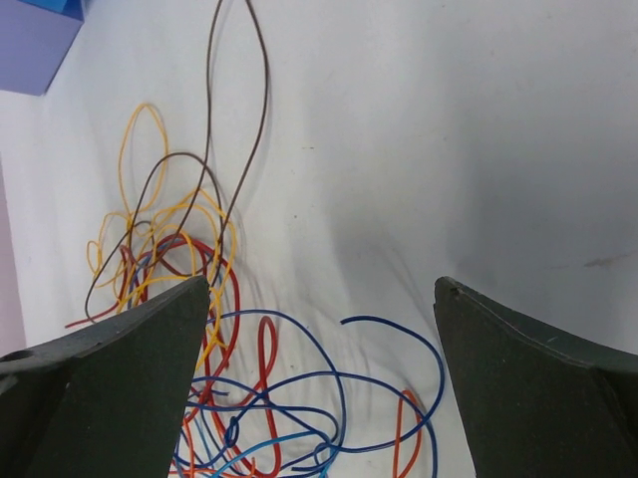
[INFO] farthest of the spot at (251, 107) and the spot at (574, 290): The spot at (251, 107).
[INFO] the spot at (561, 359) camera distance: 7.1 centimeters.
[INFO] distance camera to the spot at (594, 71): 12.4 centimeters.
[INFO] true distance the spot at (458, 160) to the spot at (561, 359): 10.0 centimeters.
[INFO] closer to camera (the spot at (66, 401) vs the spot at (204, 228)): The spot at (66, 401).
